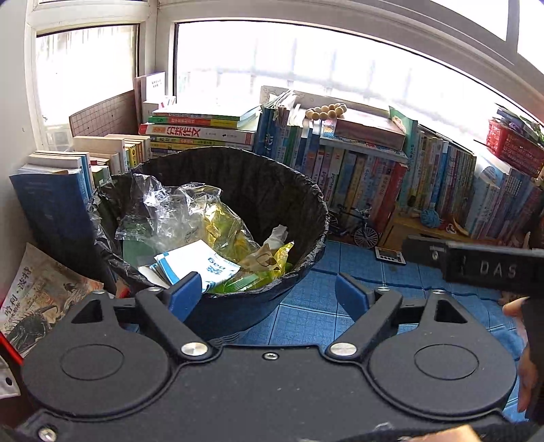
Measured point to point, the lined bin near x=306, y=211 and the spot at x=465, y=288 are 55 centimetres apart.
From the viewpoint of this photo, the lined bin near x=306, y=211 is 35 centimetres away.
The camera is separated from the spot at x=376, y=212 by 60 centimetres.
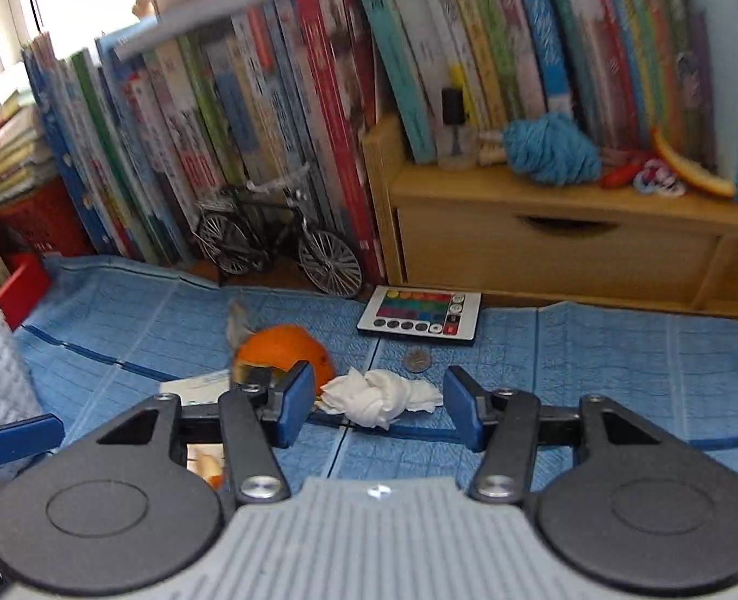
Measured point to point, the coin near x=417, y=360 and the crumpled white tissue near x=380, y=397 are 5 centimetres apart.
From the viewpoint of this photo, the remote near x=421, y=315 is 29 centimetres away.
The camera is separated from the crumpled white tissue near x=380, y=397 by 23 centimetres.
